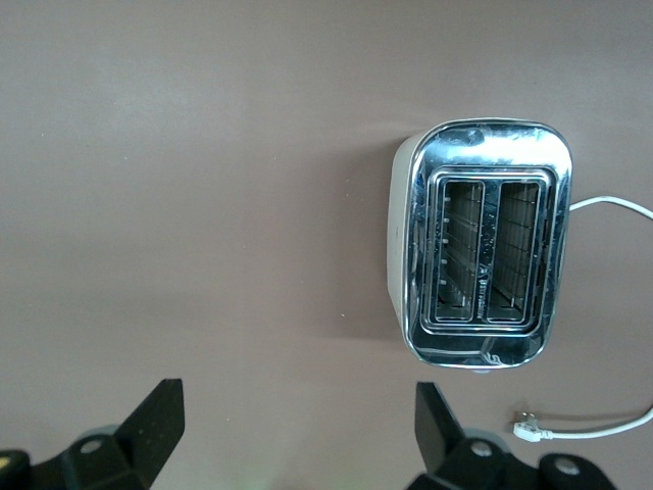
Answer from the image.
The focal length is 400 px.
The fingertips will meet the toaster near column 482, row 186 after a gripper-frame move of 6.2 inches right, 3.6 inches up and 8.5 inches forward.
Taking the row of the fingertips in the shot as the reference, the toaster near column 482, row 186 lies above it.
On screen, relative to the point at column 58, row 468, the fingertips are higher.
